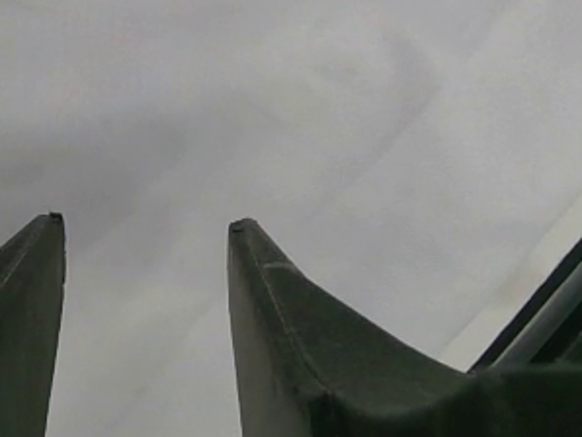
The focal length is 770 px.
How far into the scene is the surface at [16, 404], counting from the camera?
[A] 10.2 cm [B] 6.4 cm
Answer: [A] 10.2 cm
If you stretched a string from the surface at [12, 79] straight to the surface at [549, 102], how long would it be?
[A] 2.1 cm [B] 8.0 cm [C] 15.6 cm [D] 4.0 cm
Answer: [C] 15.6 cm
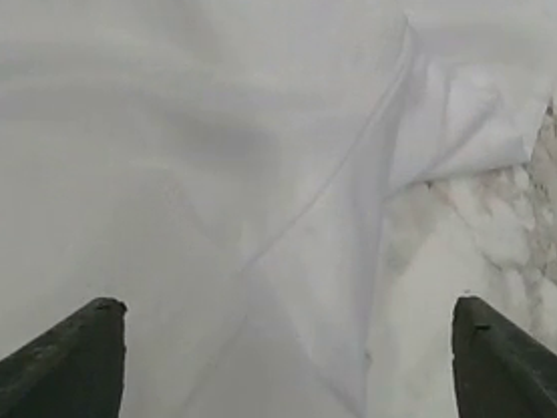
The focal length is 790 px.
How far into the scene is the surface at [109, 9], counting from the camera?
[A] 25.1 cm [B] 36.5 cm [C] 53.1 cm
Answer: [A] 25.1 cm
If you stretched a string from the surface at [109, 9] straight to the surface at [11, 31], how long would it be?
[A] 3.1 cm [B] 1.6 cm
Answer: [A] 3.1 cm
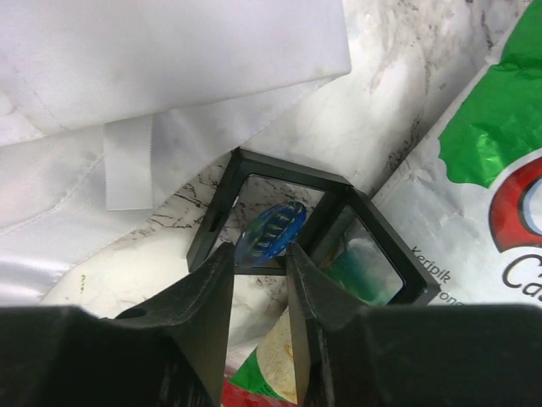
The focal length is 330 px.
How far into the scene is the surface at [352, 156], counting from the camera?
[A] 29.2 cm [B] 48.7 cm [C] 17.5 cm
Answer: [C] 17.5 cm
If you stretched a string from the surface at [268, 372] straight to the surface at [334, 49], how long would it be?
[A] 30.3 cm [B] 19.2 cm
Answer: [B] 19.2 cm
